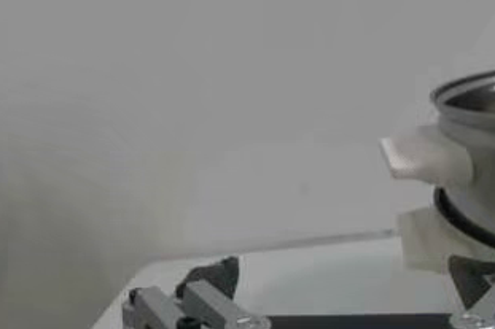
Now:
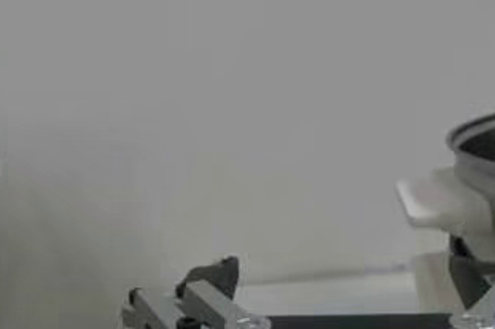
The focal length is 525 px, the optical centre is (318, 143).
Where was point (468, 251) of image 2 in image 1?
[452, 206]
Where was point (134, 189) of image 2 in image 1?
[124, 160]
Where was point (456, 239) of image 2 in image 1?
[438, 191]
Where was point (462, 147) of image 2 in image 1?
[446, 102]
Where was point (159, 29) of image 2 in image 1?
out of view
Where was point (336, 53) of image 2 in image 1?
[323, 19]
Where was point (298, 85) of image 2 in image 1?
[285, 52]
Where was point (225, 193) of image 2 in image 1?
[214, 161]
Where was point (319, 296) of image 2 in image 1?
[309, 261]
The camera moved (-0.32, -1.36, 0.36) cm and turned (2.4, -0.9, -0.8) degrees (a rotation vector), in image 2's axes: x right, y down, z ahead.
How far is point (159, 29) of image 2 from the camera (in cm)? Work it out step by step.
In image 1: out of view, so can't triangulate
Depth by eye ≈ 63.8 cm
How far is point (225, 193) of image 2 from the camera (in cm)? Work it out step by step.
In image 1: (214, 161)
Lens distortion: small
Corrected for the turn = (214, 161) rotated by (-2.4, 0.9, 0.8) degrees = (222, 182)
Parallax in y = 182 - 193 = -11 px
Pixels from centre = 182 - 143 = 39 px
Depth = (focal length * move down - pixels from centre * move ahead) / parallax = (525 * (-1.36) - 39 * 0.36) / (-11) = (-714 - 14.04) / (-11) = -728.04 / (-11) = 66.2 cm
